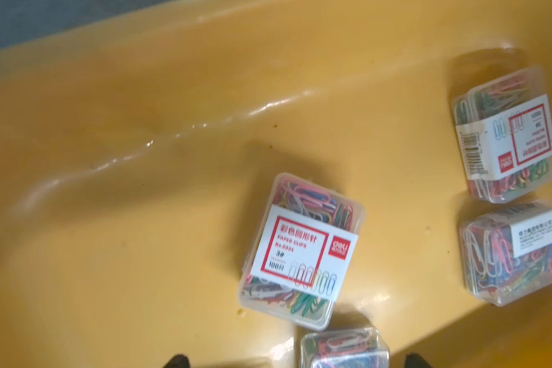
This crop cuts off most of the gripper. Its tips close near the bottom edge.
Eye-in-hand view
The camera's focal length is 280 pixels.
1. Estimate depth: the yellow tray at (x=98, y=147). Reply in plain English.
The yellow tray sits about 141 millimetres away.
2. I need to point straight at the yellow tray. How much left/right, how much up/down? Reply in plain English.
Shift it 100 millimetres left and 50 millimetres up.
